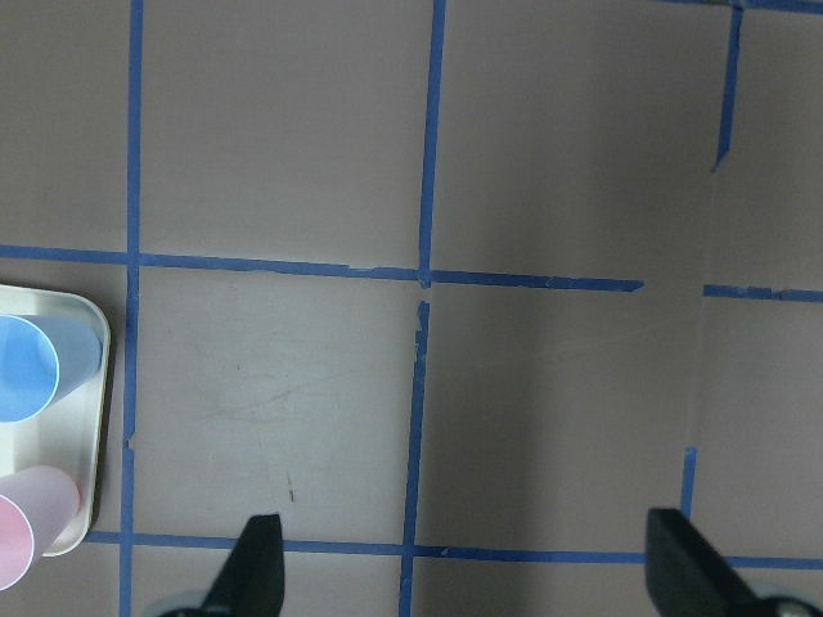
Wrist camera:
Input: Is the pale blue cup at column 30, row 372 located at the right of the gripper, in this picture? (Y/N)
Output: N
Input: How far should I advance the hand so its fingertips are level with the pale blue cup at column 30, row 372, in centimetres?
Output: 31.2
